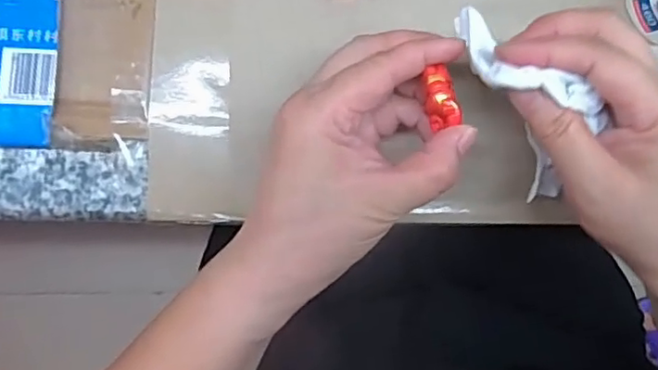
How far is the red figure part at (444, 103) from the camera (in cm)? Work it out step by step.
Opposite edges: (428, 66), (448, 128)
Physical size ≈ 2.9 cm
Size in pixels = √((448 - 428)² + (128 - 66)²) = 65 px
Focal length ≈ 600 px
Depth = focal length × physical size / size in pixels = 600 × 2.9 / 65 = 26.8 cm
